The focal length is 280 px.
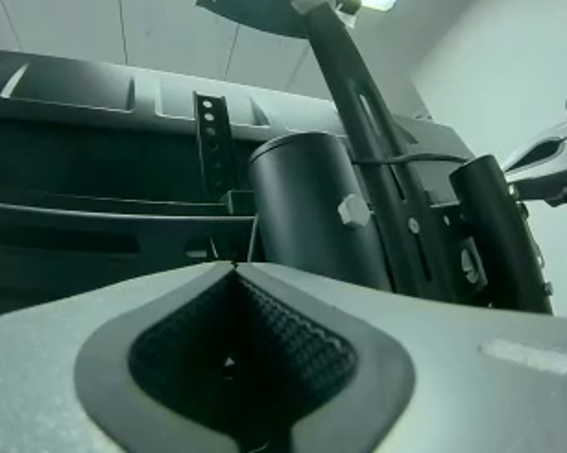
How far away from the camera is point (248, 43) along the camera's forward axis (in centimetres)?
148.9

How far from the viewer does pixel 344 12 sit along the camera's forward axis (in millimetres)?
362

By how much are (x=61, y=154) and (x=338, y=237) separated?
0.22m

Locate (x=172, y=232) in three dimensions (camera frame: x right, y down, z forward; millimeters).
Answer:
(-51, 4, 126)

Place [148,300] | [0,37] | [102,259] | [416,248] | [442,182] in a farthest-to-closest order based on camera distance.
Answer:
[0,37] → [442,182] → [416,248] → [102,259] → [148,300]

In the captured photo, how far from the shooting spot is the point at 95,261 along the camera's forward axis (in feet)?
0.34

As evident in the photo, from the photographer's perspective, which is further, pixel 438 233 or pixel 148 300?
pixel 438 233

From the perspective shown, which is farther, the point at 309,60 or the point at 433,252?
the point at 309,60

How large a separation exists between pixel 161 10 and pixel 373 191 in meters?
1.60

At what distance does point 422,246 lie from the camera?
210 mm

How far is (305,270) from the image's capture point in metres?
0.11

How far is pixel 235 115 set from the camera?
30.3 cm

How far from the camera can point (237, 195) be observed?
160mm

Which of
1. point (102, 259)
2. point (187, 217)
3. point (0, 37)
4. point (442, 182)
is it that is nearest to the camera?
point (102, 259)

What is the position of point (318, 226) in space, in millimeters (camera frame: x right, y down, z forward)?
(14, 0, 114)

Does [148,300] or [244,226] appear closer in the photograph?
[148,300]

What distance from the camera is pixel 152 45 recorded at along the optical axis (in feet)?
4.30

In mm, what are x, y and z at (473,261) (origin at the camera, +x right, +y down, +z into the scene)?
(177, 42, 256)

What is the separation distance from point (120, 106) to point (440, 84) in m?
1.65

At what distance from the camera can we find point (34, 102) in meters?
0.17

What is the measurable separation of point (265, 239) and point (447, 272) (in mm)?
166

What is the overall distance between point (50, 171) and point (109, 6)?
5.027 ft

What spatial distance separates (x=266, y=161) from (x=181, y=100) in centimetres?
20.1
